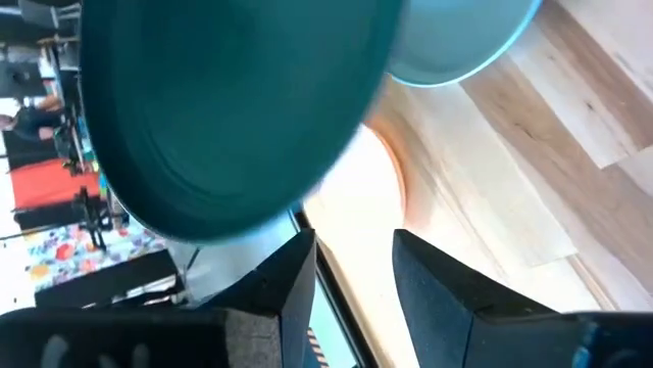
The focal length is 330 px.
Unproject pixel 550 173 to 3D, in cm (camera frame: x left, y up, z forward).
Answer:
(-17.3, 1.1, 25.6)

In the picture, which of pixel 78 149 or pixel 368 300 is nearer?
pixel 368 300

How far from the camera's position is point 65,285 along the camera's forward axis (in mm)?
4351

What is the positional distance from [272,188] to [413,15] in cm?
26.0

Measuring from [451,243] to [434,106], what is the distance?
139 mm

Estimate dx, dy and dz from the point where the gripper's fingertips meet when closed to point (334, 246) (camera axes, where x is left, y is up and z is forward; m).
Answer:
(0.002, -0.071, 0.387)

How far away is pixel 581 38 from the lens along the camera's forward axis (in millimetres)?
225

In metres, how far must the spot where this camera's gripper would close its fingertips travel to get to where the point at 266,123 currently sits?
0.08

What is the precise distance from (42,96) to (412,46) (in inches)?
176.05

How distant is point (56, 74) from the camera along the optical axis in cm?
345.1

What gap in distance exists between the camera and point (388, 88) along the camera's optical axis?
36.1 cm

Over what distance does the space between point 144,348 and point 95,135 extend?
20.6cm

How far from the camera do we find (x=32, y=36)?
376.2 centimetres

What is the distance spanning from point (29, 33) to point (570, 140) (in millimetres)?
5396

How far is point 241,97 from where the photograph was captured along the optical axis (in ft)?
0.54

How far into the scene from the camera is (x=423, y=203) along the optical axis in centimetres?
35.5

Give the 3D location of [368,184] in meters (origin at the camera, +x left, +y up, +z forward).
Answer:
(-0.050, 0.003, 0.414)

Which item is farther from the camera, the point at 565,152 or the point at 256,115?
the point at 565,152

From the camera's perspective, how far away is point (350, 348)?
1.608 feet

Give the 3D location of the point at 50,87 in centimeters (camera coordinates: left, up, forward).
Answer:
(295.4, 105.4, 346.7)

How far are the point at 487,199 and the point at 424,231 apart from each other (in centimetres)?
8.2

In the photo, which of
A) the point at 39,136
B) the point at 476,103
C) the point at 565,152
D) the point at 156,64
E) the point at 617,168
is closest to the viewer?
the point at 156,64

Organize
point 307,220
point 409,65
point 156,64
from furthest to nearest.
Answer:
point 307,220
point 409,65
point 156,64

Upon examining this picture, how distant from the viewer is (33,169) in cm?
350.3

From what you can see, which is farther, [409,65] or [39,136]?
[39,136]

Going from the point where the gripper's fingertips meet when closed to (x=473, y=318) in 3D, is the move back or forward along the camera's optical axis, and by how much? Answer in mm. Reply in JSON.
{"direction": "back", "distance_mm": 50}

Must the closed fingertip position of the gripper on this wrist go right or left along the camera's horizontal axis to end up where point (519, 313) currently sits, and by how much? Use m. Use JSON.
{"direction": "right", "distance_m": 0.023}
